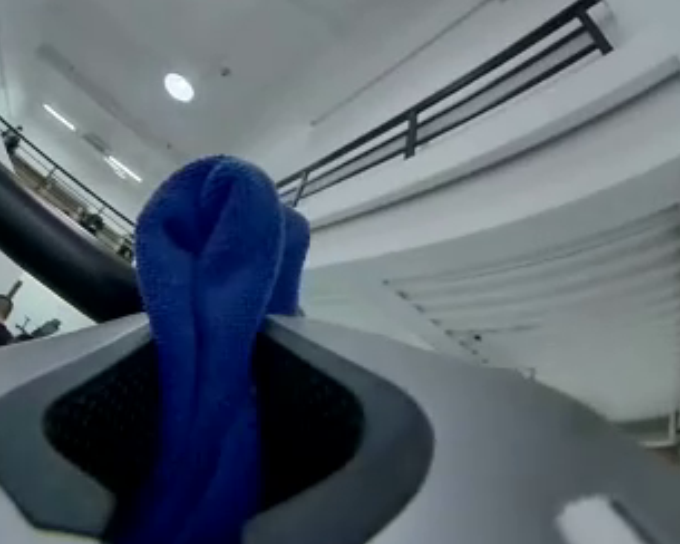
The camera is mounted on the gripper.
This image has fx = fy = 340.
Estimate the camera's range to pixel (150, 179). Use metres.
About 6.21 m.
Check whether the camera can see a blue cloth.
Yes.
